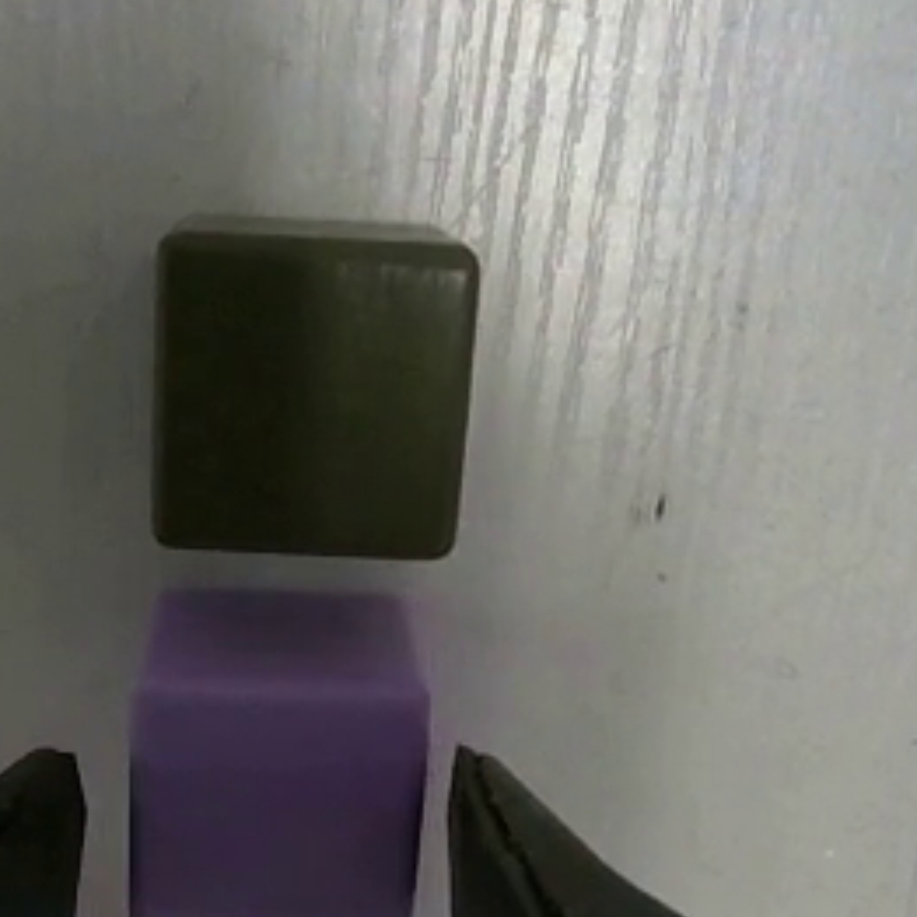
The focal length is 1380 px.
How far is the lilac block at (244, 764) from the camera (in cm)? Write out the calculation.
Actual size: about 2.9 cm
Edges: (133, 761), (426, 771)
Apparent size = sqrt((426 - 133)^2 + (771 - 761)^2) = 293 px
Distance from the camera = focal length * actual size / apparent size = 1380 * 2.9 / 293 = 13.7 cm
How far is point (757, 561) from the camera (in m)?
0.162
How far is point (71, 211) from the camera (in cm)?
14.7
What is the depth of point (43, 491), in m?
0.157
